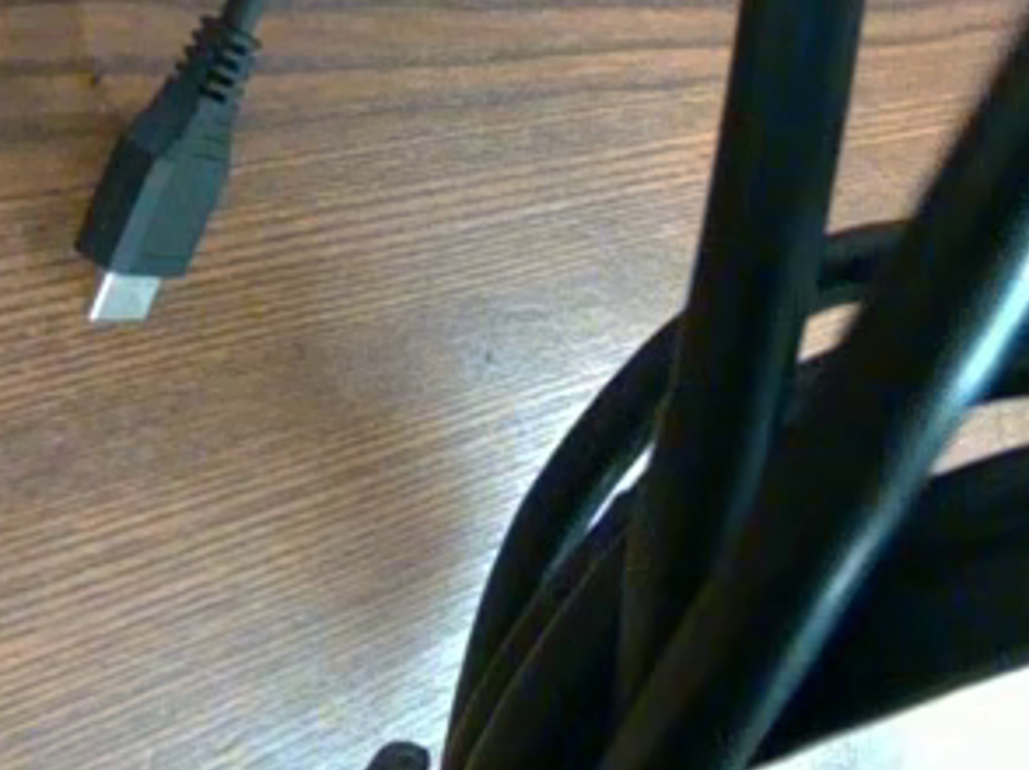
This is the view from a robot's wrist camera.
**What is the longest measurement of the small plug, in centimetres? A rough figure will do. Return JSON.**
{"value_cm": 5}

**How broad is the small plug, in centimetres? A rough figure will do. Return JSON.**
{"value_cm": 2}

